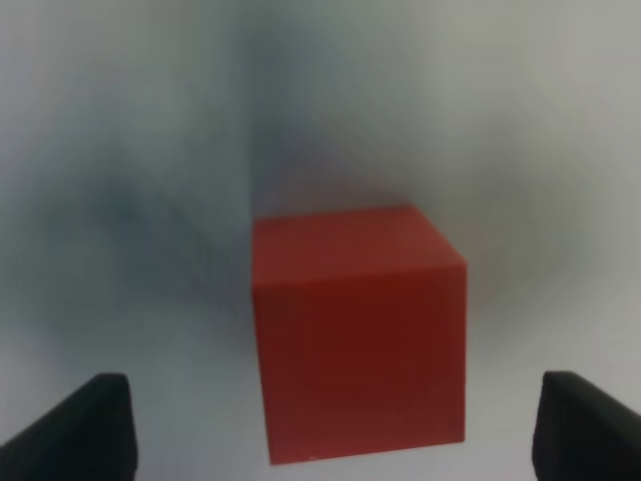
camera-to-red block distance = 0.12 m
